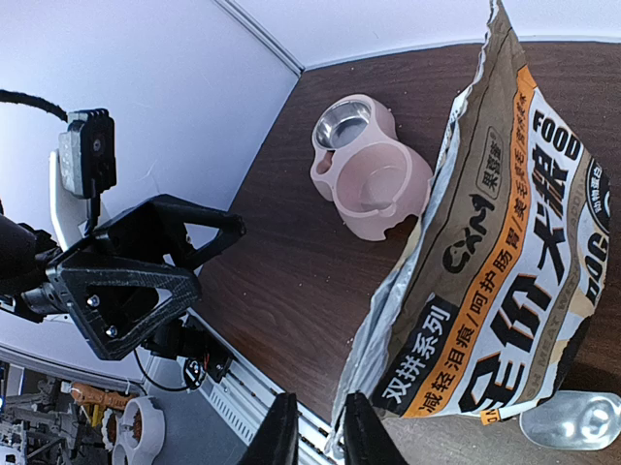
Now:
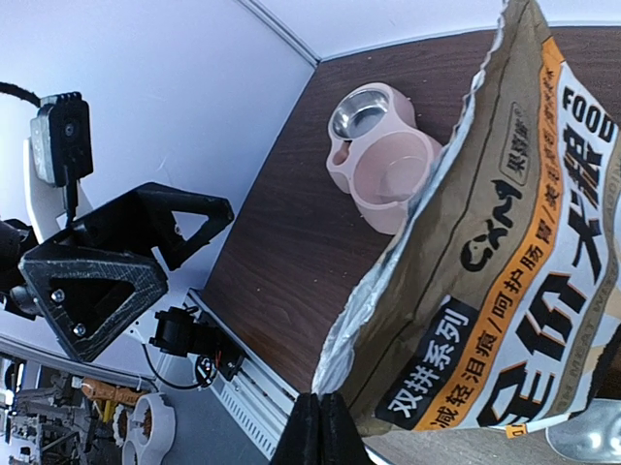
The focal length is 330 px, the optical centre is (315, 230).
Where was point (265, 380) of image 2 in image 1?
[253, 380]
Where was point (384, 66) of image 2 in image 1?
[366, 77]
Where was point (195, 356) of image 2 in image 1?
[183, 360]
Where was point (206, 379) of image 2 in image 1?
[194, 381]
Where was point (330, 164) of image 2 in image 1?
[314, 173]
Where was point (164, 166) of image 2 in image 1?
[151, 172]
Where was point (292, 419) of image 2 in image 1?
on the gripper
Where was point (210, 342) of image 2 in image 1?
[198, 345]
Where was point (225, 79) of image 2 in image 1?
[211, 88]
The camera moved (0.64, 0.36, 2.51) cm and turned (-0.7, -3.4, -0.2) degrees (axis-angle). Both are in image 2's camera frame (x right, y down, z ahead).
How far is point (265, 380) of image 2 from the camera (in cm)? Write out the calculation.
Match in image 1: (253, 380)
Lens distortion: too large to triangulate
Estimated depth ~ 50.8 cm
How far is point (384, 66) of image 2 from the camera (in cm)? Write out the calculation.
Match in image 1: (366, 77)
Lens distortion: too large to triangulate
Estimated depth ~ 63.8 cm
